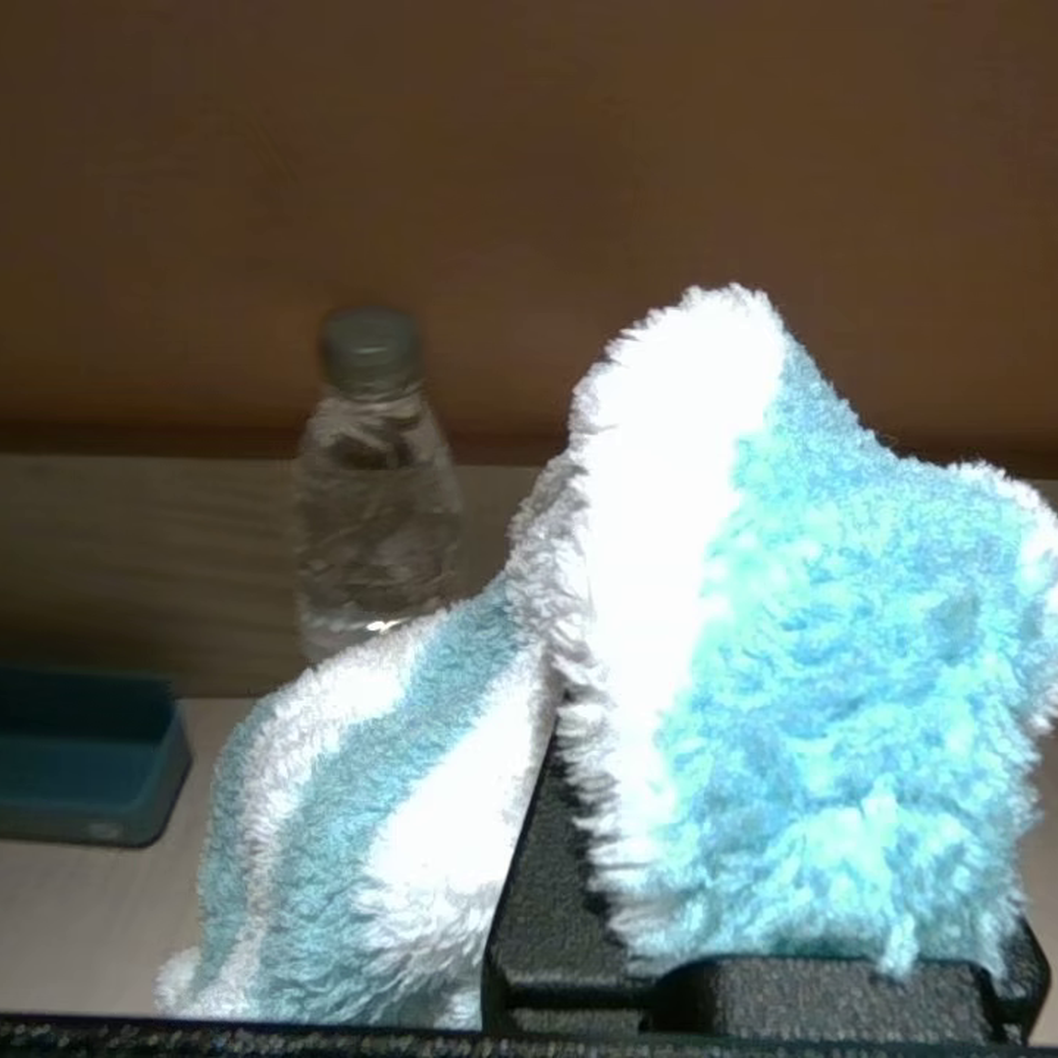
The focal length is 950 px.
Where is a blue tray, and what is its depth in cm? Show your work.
Position in the image: (37, 754)
Endpoints: (16, 838), (30, 669)
Size in pixels = sqrt((30 - 16)^2 + (838 - 669)^2) = 170 px
Actual size: about 7.1 cm
Distance = focal length * actual size / size in pixels = 950 * 7.1 / 170 = 39.7 cm
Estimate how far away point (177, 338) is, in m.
0.35
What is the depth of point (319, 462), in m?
0.32
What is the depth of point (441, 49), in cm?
29.1
